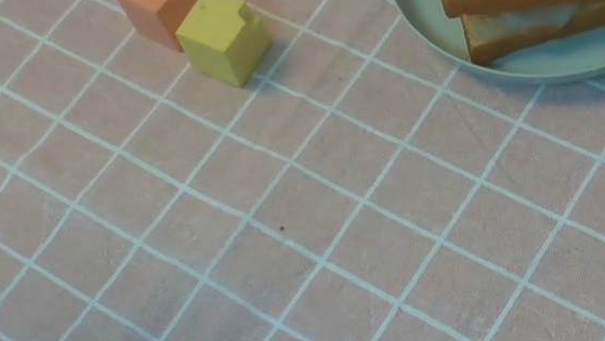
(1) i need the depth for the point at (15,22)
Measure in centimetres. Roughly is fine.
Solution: About 64 centimetres.
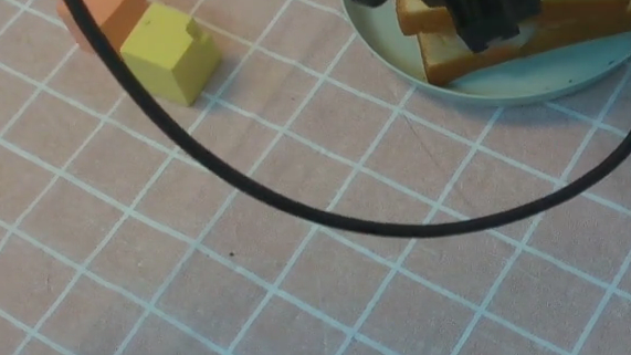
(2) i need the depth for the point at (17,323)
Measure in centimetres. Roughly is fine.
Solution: About 51 centimetres.
